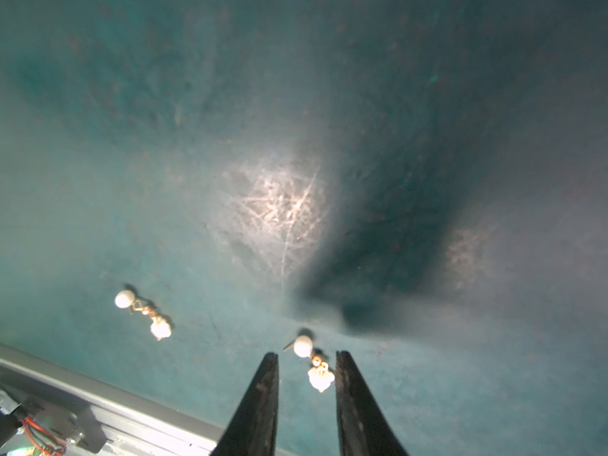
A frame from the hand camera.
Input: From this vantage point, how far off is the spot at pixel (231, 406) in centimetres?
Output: 15.7
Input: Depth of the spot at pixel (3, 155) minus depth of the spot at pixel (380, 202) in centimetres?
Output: 3.0
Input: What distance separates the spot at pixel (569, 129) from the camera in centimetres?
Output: 6.2
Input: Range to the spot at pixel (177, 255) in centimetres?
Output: 11.1
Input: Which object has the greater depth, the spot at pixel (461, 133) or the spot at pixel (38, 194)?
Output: spot at pixel (38, 194)
